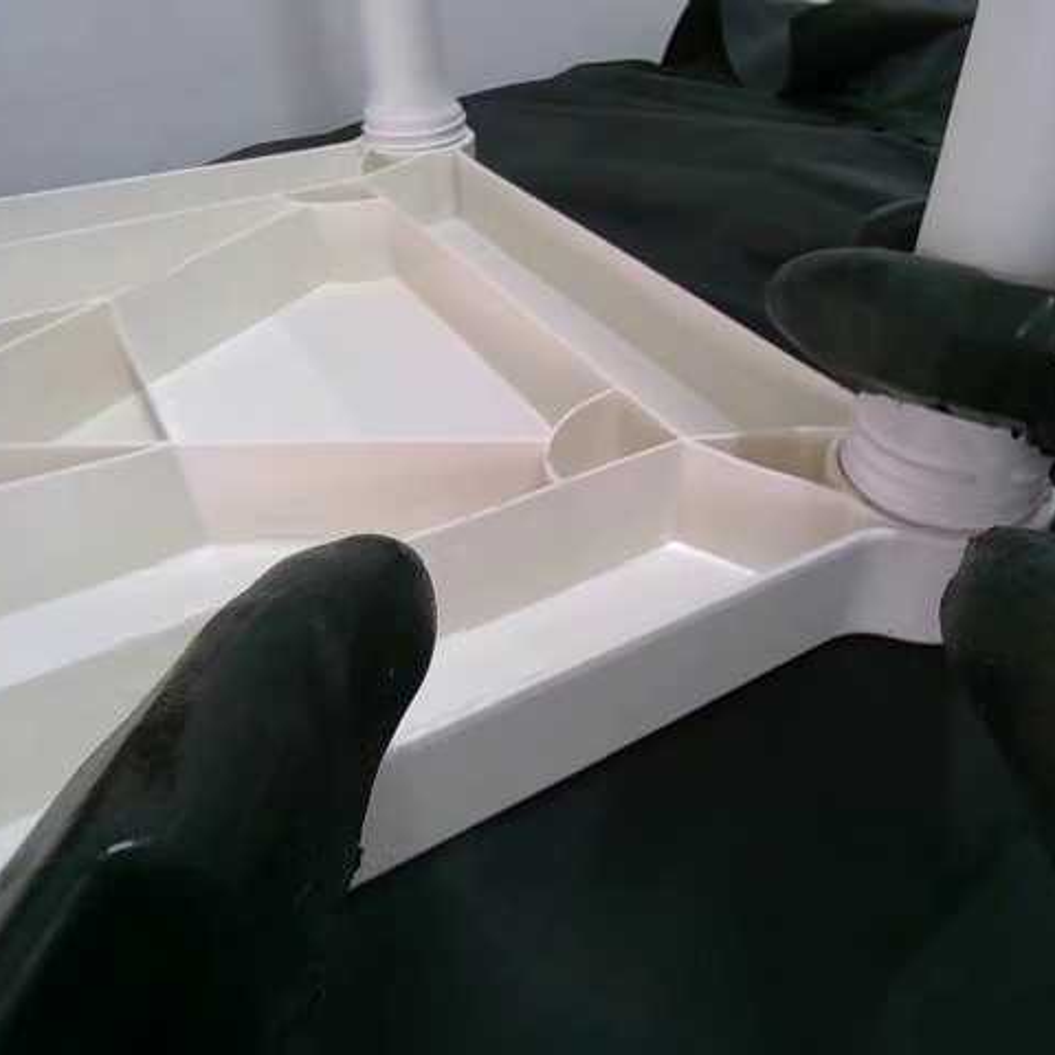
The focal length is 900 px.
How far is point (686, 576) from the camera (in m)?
0.223
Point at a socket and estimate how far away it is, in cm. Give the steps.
Pixel: (937, 464)
Opposite edges: (837, 444), (1053, 502)
Span in pixels = sqrt((1053 - 837)^2 + (502 - 444)^2) = 224 px
True span: about 4.9 cm
Distance from the camera = focal length * true span / span in pixels = 900 * 4.9 / 224 = 19.7 cm
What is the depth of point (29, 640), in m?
0.200
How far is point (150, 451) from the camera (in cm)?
20.9
